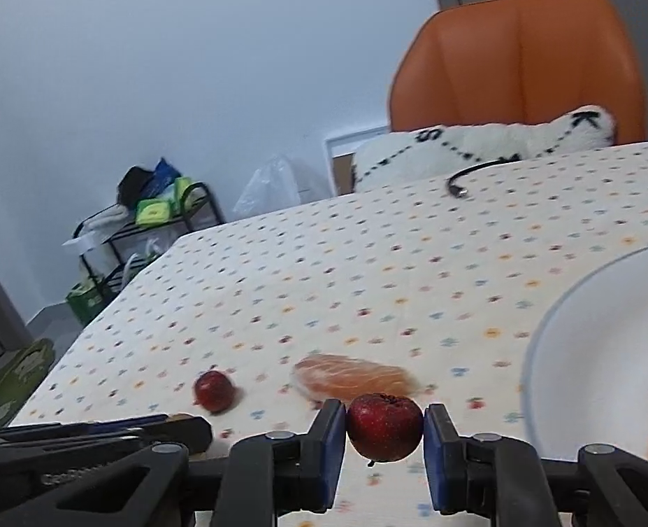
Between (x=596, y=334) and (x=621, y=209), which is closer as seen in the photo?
(x=596, y=334)

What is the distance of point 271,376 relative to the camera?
32.0cm

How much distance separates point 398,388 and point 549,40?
764mm

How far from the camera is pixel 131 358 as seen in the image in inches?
15.88

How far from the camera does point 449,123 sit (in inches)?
36.02

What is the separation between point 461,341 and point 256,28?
1644 millimetres

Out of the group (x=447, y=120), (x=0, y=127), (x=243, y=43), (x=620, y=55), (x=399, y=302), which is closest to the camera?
(x=399, y=302)

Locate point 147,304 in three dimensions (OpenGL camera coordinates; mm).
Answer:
(-172, -38, -485)

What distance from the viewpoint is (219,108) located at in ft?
6.007

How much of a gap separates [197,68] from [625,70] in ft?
4.946

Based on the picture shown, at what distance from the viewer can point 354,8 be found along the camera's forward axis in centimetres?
155.1

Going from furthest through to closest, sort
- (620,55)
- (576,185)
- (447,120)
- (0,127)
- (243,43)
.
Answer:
(0,127) → (243,43) → (447,120) → (620,55) → (576,185)

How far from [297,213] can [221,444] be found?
327 millimetres

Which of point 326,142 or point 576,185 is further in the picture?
point 326,142

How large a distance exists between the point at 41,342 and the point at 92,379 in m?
2.430

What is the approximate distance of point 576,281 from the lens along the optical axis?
0.954 feet

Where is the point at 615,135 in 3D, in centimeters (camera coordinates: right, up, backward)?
(43.4, 20.0, -68.4)

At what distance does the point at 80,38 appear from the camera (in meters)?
1.805

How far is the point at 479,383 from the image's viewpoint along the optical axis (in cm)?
25.2

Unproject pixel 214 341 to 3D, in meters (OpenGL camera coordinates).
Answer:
(-0.082, -0.057, -0.381)

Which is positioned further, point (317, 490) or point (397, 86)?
point (397, 86)

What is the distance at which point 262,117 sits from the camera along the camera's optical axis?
181.1 centimetres

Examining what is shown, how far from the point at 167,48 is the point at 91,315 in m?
1.163
